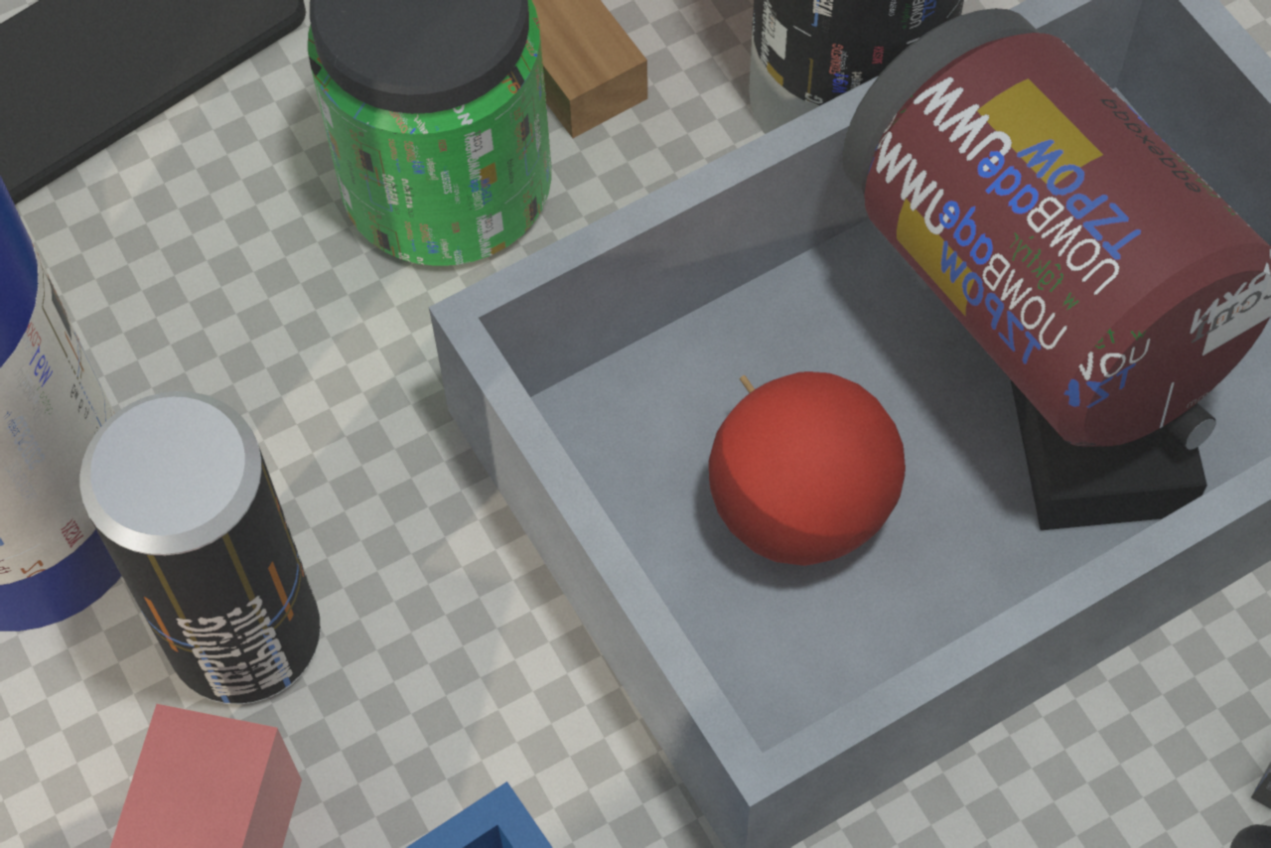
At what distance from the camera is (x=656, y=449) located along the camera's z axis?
0.803m

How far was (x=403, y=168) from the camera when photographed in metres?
0.779

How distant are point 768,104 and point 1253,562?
0.245m

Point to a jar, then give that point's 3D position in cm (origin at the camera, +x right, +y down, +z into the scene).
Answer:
(1058, 226), at (13.1, -6.1, 69.6)

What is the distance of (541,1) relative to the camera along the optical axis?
86.6 cm

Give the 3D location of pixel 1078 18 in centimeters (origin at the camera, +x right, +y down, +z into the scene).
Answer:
(15.9, -14.5, 80.7)

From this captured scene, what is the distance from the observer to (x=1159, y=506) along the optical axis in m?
0.777

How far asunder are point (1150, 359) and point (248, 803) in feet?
1.020

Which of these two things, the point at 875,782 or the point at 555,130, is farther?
the point at 555,130

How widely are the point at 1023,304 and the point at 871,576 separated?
12.5 cm

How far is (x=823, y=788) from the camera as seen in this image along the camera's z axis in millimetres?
700

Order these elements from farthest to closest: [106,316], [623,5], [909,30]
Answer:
[623,5]
[106,316]
[909,30]

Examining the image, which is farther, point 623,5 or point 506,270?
point 623,5

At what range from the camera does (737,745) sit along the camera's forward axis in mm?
677

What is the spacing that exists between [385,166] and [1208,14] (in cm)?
29.5

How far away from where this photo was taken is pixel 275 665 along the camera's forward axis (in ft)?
2.437

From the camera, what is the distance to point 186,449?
0.659 meters

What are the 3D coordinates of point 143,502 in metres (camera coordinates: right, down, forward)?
(-0.142, 0.023, 0.651)
